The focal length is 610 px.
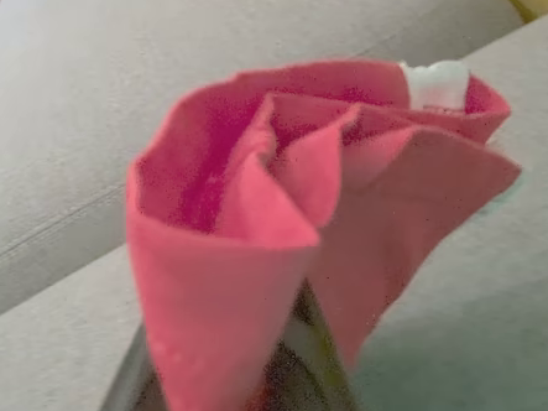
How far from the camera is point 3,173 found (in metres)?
0.499

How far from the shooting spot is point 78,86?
1.770 ft

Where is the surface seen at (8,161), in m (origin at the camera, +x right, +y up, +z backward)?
(-0.229, 0.038, -0.508)

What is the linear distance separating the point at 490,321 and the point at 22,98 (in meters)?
0.521

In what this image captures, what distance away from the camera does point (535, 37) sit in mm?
328

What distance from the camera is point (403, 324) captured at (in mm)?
208

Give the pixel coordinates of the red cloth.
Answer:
(287, 187)

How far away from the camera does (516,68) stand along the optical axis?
0.307m

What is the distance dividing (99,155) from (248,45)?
14.6cm

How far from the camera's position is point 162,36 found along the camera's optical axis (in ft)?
1.763

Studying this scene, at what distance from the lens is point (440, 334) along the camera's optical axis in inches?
7.87

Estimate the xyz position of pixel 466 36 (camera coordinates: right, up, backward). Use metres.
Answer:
(0.142, 0.125, -0.460)

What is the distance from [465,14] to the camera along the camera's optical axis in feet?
1.519
